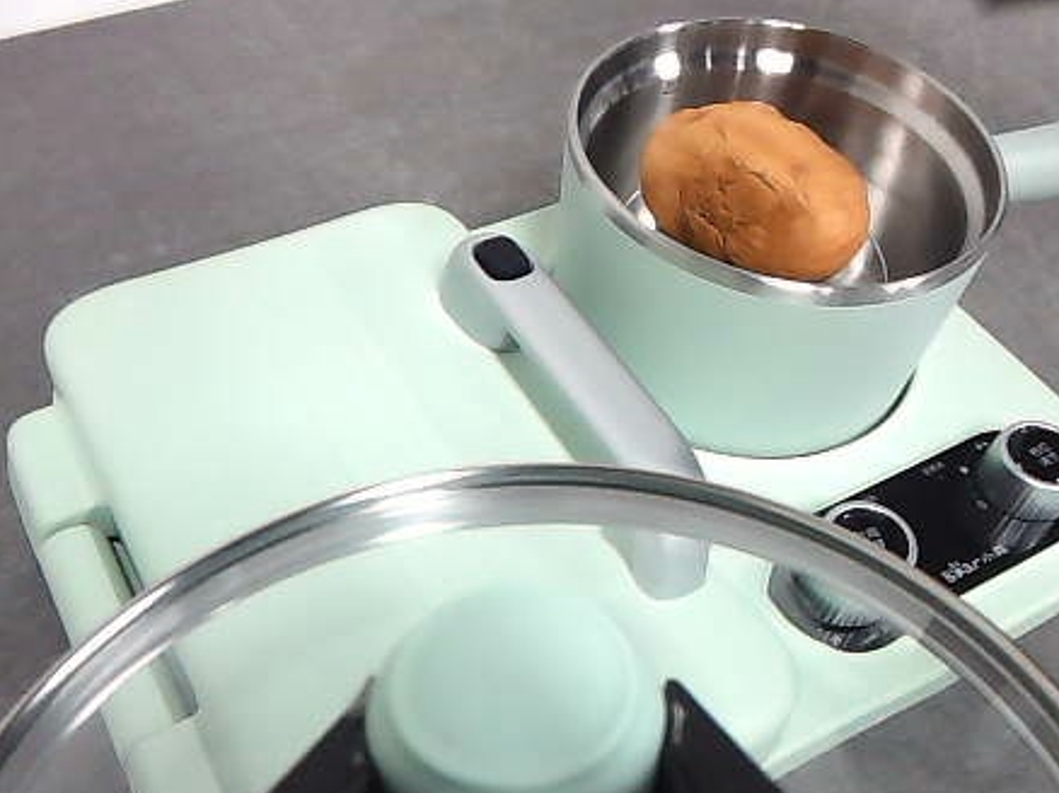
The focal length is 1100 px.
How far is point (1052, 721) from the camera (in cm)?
14.8
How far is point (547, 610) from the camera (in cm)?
11.6
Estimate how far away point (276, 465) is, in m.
0.355
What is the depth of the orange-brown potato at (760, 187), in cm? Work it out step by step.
True span ≈ 8.6 cm
Edge pixels: (643, 148), (870, 224)
Apparent span = √((870 − 643)² + (224 − 148)²) = 239 px
Distance from the camera = focal length × true span / apparent span = 1100 × 8.6 / 239 = 39.6 cm
